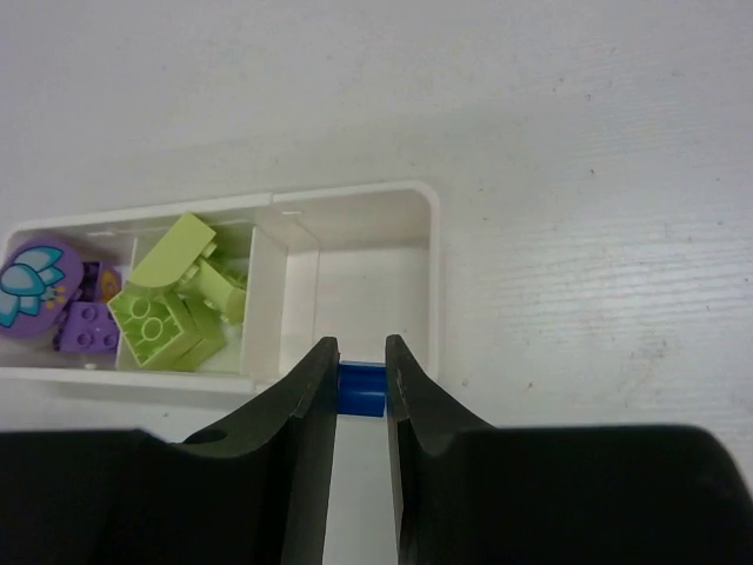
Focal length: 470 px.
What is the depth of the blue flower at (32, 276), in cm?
27.8
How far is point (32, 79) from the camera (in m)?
0.42
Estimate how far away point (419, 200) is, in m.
0.22
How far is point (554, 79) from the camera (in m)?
0.26
